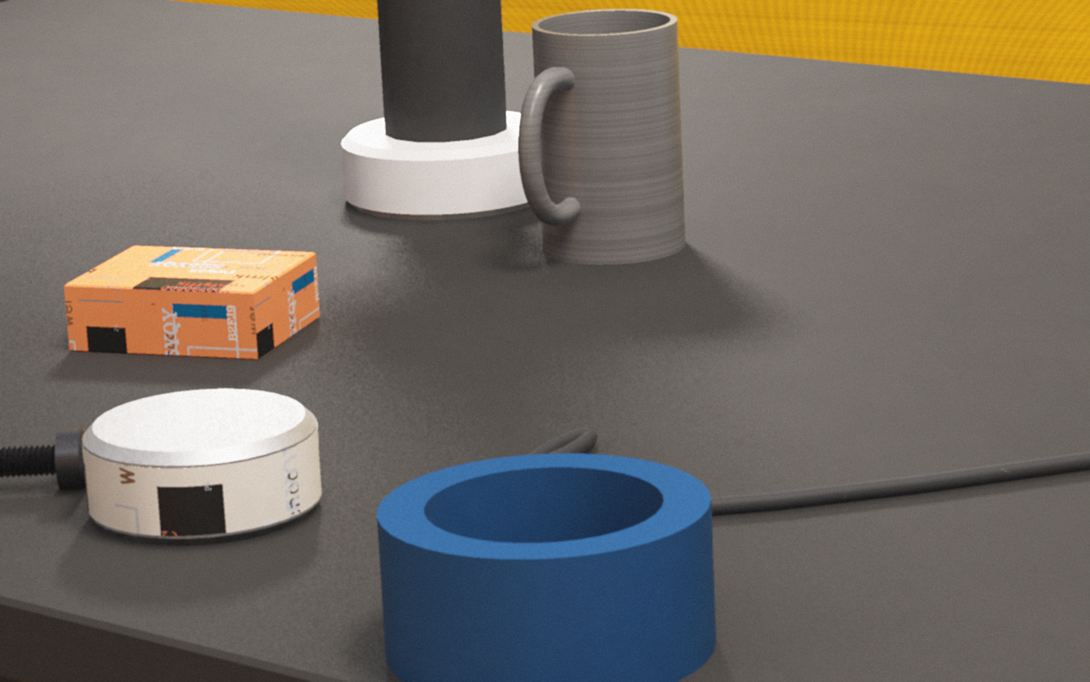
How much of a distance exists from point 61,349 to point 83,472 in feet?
0.694

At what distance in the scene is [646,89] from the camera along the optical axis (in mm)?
1540

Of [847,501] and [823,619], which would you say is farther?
[847,501]

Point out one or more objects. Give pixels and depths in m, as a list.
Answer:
- box (192, 302): 1.427 m

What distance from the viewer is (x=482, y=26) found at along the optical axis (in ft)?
5.443

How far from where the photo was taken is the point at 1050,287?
4.854 feet

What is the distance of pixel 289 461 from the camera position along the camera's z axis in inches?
47.23

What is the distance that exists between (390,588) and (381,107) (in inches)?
35.68

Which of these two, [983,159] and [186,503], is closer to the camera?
[186,503]

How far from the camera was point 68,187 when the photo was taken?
1.770 metres

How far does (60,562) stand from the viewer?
46.59 inches

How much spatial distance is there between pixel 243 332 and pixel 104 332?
65 mm

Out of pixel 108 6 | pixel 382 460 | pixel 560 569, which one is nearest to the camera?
pixel 560 569

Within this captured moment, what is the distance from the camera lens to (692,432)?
1297 mm

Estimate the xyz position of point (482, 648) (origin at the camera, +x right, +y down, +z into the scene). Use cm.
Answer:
(-1.9, 9.4, 102.8)

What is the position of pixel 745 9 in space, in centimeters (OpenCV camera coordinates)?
(27.3, -45.0, 458.6)

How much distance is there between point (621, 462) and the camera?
1.105 m

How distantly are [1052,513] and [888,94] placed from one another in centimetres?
74.7
